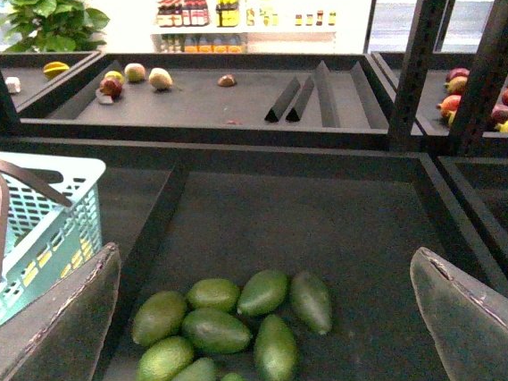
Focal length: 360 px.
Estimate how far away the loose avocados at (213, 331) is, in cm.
50.1
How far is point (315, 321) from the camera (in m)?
0.51
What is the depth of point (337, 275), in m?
0.60
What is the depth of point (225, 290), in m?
0.54
